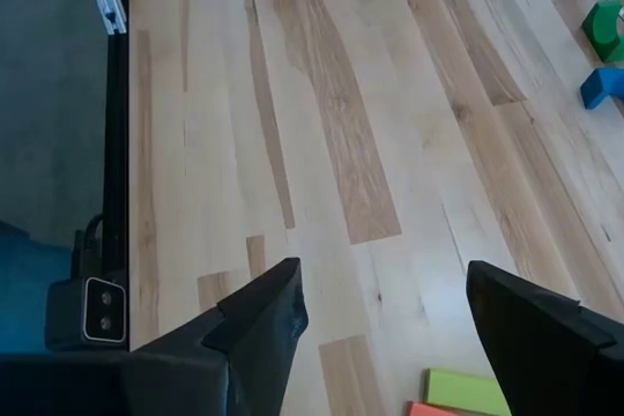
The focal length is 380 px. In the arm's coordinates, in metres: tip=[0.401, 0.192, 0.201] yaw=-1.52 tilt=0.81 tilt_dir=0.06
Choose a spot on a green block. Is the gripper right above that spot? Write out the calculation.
Green block: pixel (614, 45)
Going straight down, the gripper lands at: (370, 348)
Offset right in the image ≈ 0.271 m
Offset up in the image ≈ 0.307 m
Image right, in the arm's axes = (cos(yaw), sin(yaw)) = (cos(-1.52), sin(-1.52)) = (0.051, -0.999)
Image up, in the arm's axes = (-sin(yaw), cos(yaw)) = (0.999, 0.051)
Move = offset right · image right + offset up · image up = 0.271 · (0.051, -0.999) + 0.307 · (0.999, 0.051) = (0.321, -0.255) m
Target = tip + move = (0.401, 0.192) + (0.321, -0.255) = (0.722, -0.063) m
Distance to move = √(0.321² + (-0.255)²) = 0.410 m
Lined up (within 0.02 m)? 0.410 ≥ 0.02, so no
